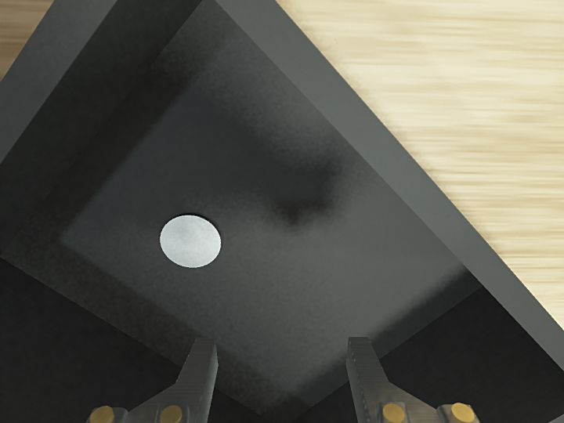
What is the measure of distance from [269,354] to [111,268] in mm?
87

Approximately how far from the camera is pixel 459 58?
13.0cm

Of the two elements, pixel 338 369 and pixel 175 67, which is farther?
pixel 338 369

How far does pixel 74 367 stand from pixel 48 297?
3.4cm

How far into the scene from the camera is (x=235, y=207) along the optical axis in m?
0.147

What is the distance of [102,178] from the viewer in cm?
14.0

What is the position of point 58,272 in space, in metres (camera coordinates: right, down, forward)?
(-0.097, 0.027, 0.156)

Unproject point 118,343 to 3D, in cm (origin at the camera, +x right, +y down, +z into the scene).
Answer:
(-7.5, 6.1, 16.5)

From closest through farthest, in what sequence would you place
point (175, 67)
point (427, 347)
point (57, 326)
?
1. point (175, 67)
2. point (57, 326)
3. point (427, 347)

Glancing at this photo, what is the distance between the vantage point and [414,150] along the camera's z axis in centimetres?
14.4

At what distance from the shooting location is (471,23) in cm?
12.6

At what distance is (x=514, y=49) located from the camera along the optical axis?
0.130 m

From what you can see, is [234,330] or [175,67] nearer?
[175,67]

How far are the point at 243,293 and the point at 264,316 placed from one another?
1.7cm

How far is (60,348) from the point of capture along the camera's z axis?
144 millimetres

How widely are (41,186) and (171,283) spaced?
0.066 meters

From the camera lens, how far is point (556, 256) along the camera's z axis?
0.169 m
